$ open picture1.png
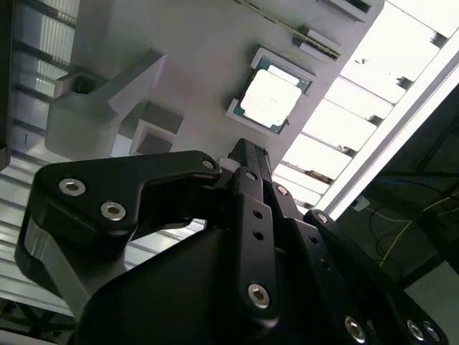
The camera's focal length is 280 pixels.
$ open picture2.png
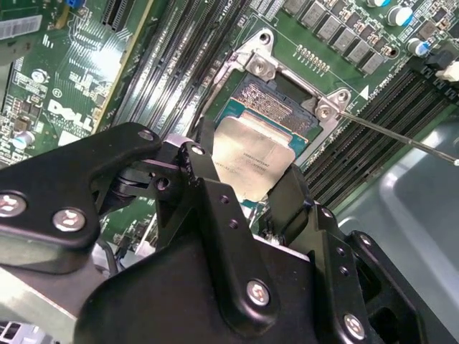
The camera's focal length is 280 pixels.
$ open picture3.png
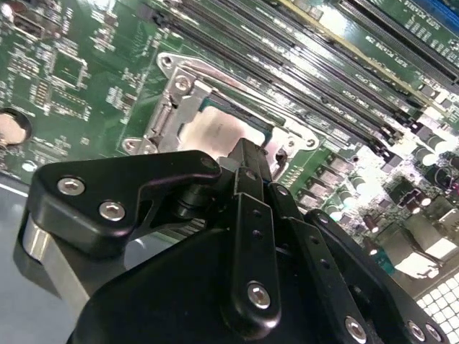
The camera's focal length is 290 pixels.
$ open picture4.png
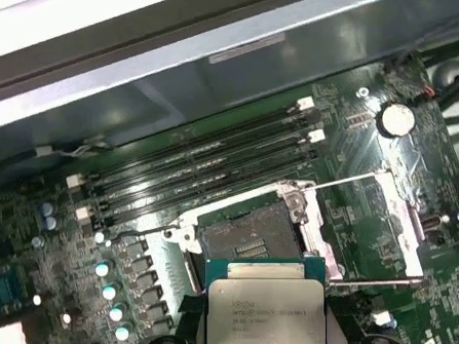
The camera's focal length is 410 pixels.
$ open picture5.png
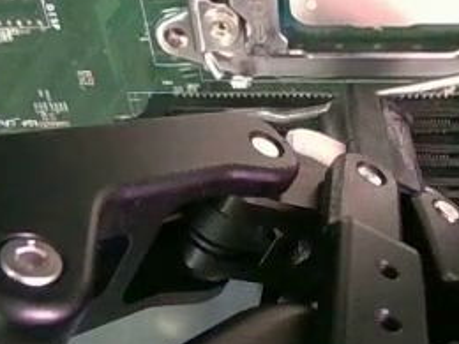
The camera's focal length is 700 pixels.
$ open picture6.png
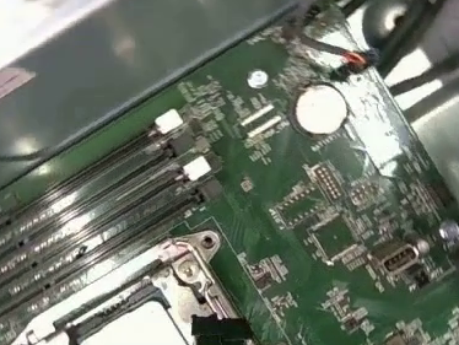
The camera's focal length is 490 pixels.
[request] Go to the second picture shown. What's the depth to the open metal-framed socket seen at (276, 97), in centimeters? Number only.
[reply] 16.1
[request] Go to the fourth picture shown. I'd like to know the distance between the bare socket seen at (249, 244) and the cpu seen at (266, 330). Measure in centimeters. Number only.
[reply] 11.4
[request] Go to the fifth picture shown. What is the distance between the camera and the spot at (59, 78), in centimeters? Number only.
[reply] 18.1
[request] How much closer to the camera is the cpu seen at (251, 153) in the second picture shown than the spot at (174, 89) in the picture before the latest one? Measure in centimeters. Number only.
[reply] 3.2
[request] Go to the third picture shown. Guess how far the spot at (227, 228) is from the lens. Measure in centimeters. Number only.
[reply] 8.8
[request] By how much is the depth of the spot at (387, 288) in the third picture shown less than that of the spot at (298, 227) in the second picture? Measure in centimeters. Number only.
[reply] 3.3
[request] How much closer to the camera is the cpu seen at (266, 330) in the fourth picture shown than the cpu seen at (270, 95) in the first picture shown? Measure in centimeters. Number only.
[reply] 9.8
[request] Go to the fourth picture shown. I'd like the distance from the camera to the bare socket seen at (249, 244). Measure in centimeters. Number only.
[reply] 26.0
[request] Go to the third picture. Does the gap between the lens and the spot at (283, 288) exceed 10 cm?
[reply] no
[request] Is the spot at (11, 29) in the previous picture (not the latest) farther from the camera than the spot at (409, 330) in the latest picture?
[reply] no
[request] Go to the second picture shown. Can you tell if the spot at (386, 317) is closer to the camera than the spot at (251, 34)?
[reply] yes
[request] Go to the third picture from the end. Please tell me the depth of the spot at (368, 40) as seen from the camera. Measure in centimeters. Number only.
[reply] 20.5
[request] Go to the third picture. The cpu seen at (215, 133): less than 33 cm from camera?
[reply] yes
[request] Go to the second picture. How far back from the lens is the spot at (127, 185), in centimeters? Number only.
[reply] 9.9
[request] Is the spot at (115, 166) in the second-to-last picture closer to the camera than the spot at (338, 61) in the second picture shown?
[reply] yes
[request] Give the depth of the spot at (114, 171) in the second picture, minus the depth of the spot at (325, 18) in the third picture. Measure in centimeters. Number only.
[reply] -5.3
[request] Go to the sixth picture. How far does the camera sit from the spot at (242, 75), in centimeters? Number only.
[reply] 20.2
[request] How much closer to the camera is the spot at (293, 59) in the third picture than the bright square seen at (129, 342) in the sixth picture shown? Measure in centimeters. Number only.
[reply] 4.8
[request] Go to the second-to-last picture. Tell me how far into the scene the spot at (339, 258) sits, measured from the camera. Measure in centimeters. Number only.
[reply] 9.0
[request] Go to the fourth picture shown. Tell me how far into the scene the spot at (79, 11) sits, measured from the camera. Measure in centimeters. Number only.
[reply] 29.0
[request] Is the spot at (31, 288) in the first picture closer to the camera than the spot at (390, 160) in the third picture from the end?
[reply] no
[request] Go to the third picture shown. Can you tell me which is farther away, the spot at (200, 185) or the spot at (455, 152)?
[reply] spot at (455, 152)
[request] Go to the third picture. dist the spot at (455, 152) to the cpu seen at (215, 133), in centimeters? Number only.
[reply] 15.2
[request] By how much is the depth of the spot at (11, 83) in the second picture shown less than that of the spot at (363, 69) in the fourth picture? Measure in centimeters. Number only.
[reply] 9.9
